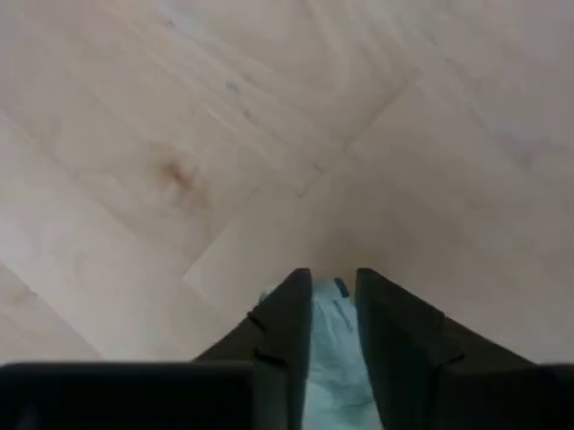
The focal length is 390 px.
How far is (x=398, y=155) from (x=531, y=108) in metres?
0.034

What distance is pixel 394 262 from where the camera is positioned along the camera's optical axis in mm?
111

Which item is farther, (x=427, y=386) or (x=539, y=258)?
(x=539, y=258)

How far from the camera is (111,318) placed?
0.138 meters

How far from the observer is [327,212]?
112mm

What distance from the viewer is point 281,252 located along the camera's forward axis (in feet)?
0.385

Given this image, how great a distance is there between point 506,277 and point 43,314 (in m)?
0.157

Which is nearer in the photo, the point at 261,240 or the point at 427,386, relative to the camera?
the point at 427,386

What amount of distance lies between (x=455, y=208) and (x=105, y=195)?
4.22 inches

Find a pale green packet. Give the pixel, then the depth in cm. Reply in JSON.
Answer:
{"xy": [330, 341], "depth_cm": 11.5}

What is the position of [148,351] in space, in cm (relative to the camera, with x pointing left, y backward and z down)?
(4.9, -13.7, 4.8)

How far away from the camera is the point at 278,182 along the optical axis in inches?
4.45

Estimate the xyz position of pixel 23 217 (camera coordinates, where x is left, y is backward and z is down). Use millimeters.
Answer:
(93, -137, 1)

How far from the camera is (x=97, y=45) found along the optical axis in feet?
0.382

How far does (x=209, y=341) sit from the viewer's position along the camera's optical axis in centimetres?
13.0

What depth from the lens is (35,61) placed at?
122 mm

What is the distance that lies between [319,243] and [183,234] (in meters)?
0.044

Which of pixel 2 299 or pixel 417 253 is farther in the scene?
pixel 2 299
